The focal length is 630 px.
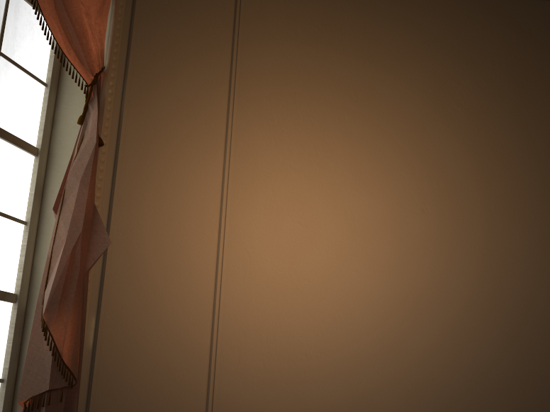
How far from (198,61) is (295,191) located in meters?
0.88

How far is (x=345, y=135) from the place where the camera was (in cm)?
387

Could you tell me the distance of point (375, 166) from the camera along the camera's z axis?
3925 millimetres

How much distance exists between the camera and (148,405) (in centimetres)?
266

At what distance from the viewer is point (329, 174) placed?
12.2ft

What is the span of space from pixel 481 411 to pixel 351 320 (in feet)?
3.36

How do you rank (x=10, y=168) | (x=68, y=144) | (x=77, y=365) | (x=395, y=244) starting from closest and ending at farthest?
(x=77, y=365) → (x=10, y=168) → (x=68, y=144) → (x=395, y=244)

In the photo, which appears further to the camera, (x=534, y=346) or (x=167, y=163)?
(x=534, y=346)

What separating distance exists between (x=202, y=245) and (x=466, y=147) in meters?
2.10

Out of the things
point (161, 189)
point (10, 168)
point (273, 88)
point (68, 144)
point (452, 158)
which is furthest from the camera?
point (452, 158)

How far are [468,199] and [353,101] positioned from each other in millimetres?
1004

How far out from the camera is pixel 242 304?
316cm

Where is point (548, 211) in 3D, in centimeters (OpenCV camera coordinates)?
(184, 4, 420)

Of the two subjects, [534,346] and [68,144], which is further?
[534,346]

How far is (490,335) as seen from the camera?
3891 mm

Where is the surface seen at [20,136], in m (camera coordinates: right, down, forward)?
(-1.04, -0.28, 2.60)

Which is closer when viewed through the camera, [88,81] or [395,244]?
[88,81]

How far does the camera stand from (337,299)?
355 cm

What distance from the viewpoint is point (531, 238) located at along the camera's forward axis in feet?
13.6

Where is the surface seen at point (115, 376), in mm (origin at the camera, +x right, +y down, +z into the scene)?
(-651, 697, 2548)

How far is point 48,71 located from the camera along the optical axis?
9.17 ft

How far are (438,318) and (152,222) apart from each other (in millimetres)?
1945

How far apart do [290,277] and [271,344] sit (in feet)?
1.27
